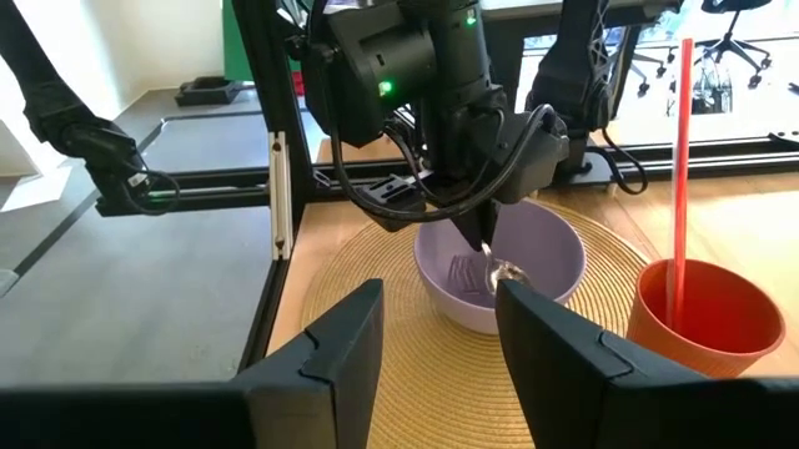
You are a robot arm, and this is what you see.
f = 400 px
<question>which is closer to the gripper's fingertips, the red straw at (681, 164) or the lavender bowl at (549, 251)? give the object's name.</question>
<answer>the red straw</answer>
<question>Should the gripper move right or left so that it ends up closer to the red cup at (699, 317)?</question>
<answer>right</answer>
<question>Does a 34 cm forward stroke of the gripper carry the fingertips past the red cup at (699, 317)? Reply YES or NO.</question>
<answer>YES</answer>
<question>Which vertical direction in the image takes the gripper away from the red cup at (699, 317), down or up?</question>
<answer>up</answer>
